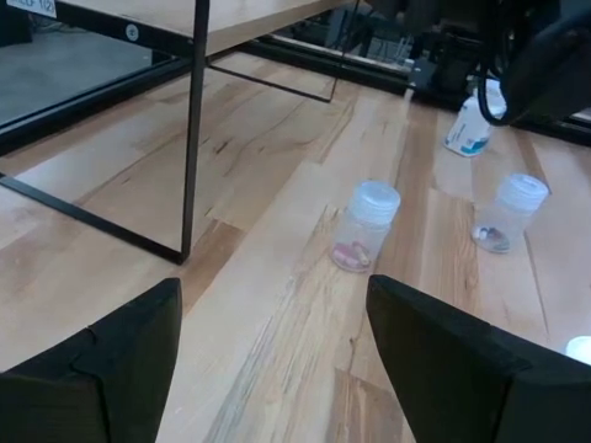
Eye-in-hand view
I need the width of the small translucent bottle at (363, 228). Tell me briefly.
roughly 3.2 cm
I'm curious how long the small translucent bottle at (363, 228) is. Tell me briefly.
About 6.7 cm, I think.
